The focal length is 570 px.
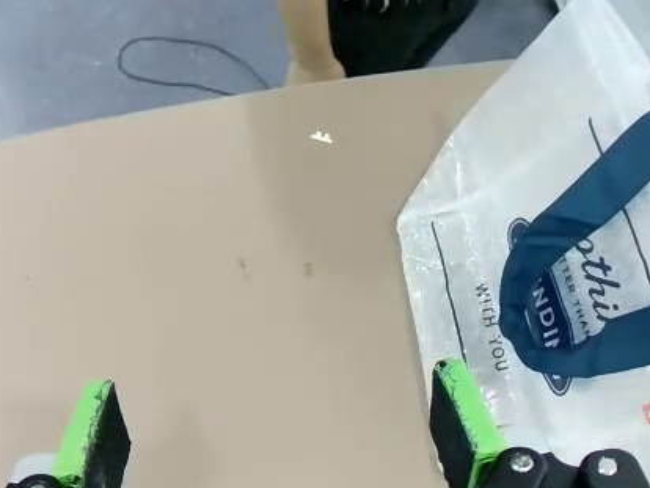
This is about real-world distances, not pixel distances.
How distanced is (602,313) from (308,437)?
258 millimetres

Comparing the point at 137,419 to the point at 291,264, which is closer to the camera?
the point at 137,419

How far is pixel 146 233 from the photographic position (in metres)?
0.497

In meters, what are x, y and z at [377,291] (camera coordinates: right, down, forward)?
(0.049, 0.043, 0.522)

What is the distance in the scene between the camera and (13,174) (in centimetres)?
48.6

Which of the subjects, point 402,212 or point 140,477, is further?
point 402,212

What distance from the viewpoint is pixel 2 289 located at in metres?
0.452

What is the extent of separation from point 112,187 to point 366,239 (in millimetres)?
244

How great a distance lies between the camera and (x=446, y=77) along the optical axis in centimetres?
62.0

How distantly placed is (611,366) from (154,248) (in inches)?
15.37

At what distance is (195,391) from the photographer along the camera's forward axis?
1.511ft

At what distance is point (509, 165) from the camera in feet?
1.506

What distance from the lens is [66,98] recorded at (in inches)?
59.85

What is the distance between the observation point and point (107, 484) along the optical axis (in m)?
0.113

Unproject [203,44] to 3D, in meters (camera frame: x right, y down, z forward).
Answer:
(-0.372, -0.618, 1.661)

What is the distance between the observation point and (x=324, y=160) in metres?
0.555

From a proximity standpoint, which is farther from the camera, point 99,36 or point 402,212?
point 99,36

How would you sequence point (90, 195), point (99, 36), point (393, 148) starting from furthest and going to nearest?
1. point (99, 36)
2. point (393, 148)
3. point (90, 195)

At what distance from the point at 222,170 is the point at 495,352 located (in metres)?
0.313

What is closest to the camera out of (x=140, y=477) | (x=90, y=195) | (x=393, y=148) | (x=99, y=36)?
(x=140, y=477)

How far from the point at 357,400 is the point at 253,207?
199mm

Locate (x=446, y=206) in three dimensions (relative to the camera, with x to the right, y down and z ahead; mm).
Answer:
(123, -38, 564)

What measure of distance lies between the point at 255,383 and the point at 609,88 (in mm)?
361
